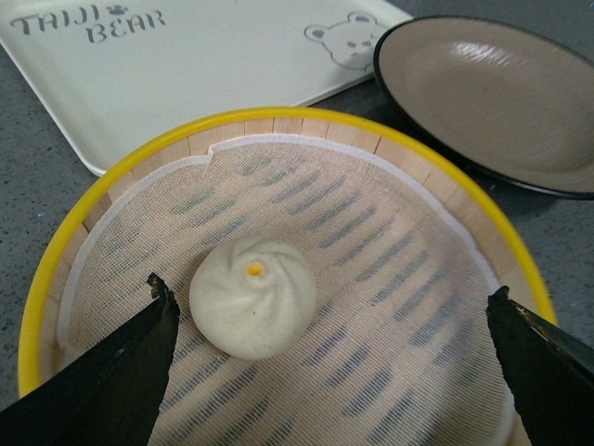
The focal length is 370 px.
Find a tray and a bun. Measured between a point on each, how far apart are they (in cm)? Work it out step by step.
Tray: at (187, 70), depth ≈ 33.4 cm
Bun: at (252, 297), depth ≈ 15.1 cm
Difference across the image ≈ 19.0 cm
Depth difference = 33.4 - 15.1 = 18.3 cm
Distance = sqrt(difference across the image^2 + depth difference^2) = sqrt(19.0^2 + 18.3^2) = 26.4 cm
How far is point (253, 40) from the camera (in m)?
0.375
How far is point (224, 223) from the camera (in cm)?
20.6
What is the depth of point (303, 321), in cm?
15.8
